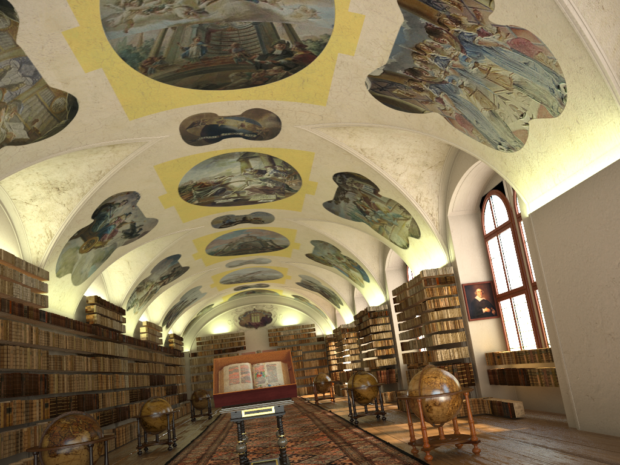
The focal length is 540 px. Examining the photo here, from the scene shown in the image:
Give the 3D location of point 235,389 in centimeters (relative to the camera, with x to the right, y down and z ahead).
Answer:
(-111, 219, 803)

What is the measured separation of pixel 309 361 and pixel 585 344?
30048 mm

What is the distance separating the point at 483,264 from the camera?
14568 millimetres

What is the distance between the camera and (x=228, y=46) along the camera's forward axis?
32.2ft

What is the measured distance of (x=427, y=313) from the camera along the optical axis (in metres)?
14.4

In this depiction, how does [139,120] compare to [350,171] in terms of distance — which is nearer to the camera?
[139,120]

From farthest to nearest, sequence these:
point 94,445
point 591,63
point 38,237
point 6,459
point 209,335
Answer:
1. point 209,335
2. point 38,237
3. point 6,459
4. point 94,445
5. point 591,63

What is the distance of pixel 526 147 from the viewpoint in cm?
958

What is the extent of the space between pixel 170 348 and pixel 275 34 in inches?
1032

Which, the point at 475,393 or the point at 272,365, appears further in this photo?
the point at 475,393

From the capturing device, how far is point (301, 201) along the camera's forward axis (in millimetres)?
18412

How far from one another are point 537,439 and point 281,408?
4.42 m

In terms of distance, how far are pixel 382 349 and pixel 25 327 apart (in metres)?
15.6

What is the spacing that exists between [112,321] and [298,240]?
8.35m

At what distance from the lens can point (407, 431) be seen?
12.1 m

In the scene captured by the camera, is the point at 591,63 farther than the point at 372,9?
No

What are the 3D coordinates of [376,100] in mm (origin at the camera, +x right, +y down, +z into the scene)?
(1376, -2968, 11139)

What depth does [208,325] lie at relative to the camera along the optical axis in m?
38.8

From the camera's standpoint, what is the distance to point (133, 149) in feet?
41.6

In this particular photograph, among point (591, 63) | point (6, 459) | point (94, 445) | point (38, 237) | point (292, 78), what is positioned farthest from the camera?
point (38, 237)

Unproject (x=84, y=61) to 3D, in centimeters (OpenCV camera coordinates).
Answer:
(-382, -308, 910)

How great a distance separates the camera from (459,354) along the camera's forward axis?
45.7 feet

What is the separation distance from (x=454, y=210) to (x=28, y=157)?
10.4m
